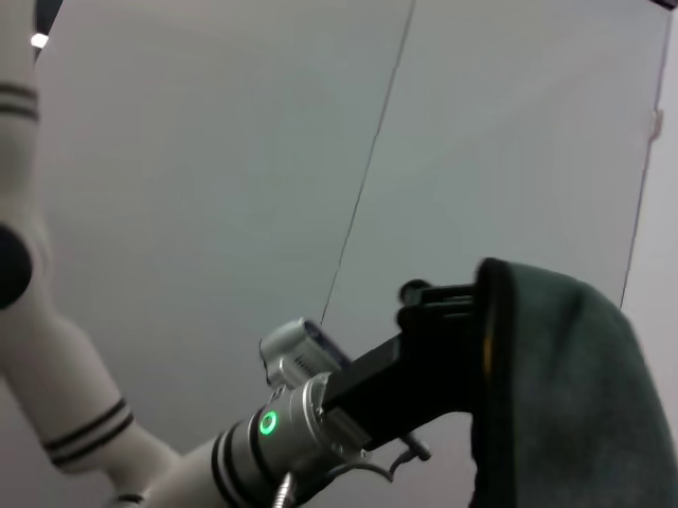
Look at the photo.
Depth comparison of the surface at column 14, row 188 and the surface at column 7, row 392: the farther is the surface at column 7, row 392.
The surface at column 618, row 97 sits 0.954 m from the camera.
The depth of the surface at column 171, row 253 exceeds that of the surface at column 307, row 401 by 0.343 m.
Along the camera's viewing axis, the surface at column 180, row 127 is 0.734 m out.
